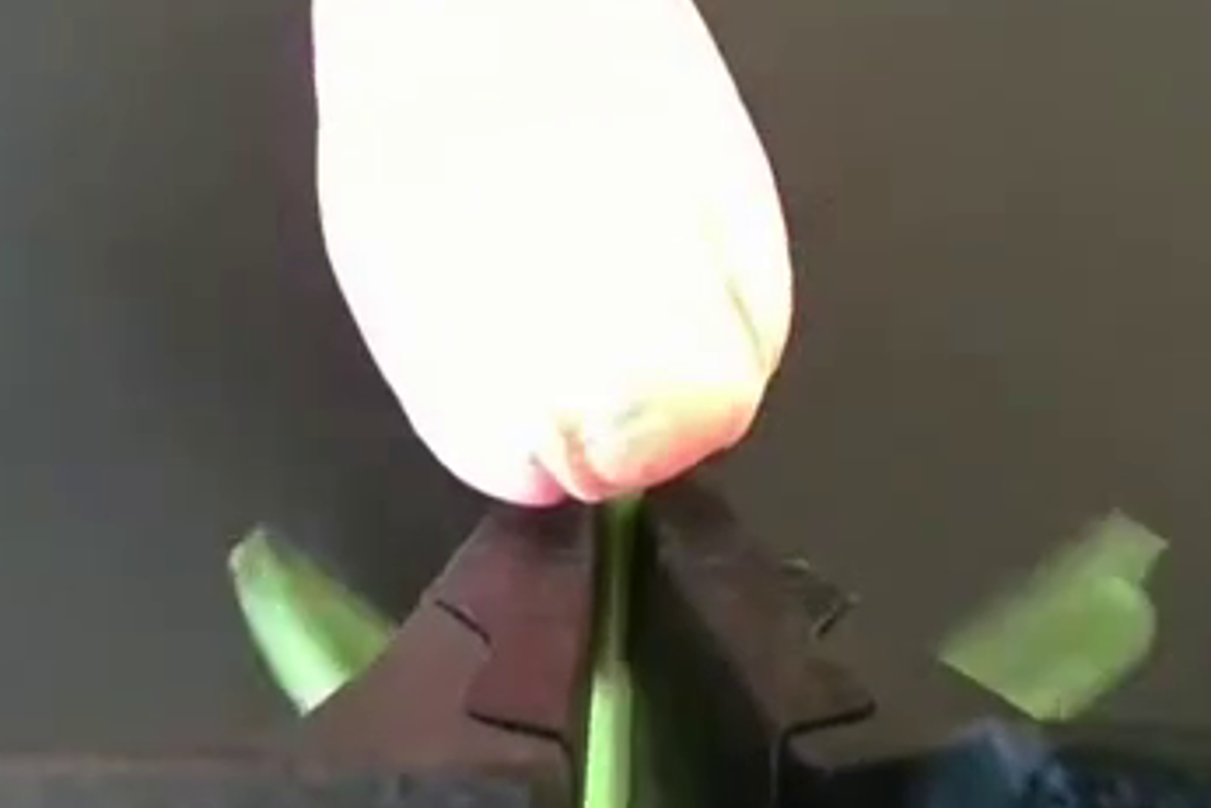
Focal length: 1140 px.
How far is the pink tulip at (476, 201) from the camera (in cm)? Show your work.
Actual size ≈ 3.7 cm
Endpoints: (335, 265), (731, 88)
Size in the image = √((731 - 335)² + (265 - 88)²) = 434 px
Depth = focal length × actual size / size in the image = 1140 × 3.7 / 434 = 9.7 cm
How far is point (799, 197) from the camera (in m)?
0.137
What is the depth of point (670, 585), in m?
0.079
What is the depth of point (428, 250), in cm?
9.0
